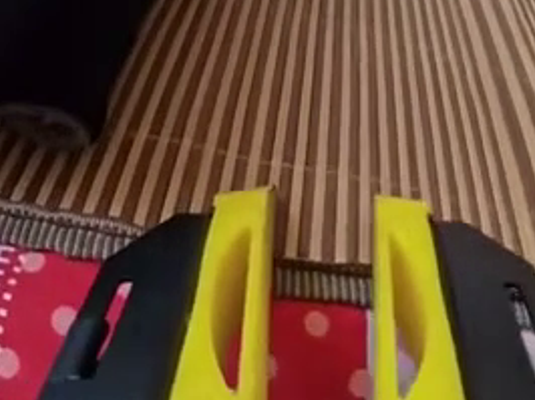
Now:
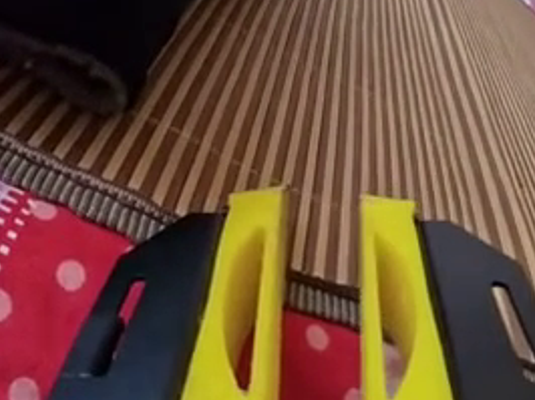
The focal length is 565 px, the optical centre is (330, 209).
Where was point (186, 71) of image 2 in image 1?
[160, 68]
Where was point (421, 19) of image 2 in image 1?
out of view
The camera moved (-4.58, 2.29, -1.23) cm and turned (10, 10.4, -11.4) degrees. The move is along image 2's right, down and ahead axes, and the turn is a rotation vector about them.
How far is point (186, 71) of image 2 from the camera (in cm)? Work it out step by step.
Match in image 1: (160, 68)
Lens distortion: too large to triangulate
Depth by eye ~ 25.4 cm
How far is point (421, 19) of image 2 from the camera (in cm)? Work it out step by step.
Match in image 1: out of view, so can't triangulate
Depth by eye ~ 52.5 cm
